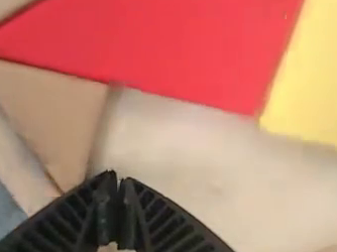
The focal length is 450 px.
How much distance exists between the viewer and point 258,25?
0.385 feet

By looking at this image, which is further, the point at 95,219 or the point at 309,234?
the point at 309,234

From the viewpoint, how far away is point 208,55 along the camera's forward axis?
11.8cm

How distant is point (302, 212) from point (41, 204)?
7.5cm

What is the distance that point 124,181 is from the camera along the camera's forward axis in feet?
0.39

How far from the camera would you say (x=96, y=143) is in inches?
4.87

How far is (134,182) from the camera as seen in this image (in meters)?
0.12

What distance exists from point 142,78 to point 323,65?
0.160 feet

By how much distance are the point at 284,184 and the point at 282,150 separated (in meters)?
0.01

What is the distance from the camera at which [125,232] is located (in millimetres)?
114

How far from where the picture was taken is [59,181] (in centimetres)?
12.6

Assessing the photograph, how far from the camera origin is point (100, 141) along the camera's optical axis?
12.4cm

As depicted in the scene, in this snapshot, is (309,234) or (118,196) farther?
(309,234)

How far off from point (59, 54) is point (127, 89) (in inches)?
0.77

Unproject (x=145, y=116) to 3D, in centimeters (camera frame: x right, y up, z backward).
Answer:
(-0.6, 0.3, -12.3)

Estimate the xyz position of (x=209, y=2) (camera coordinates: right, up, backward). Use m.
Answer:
(0.010, 0.031, -0.114)
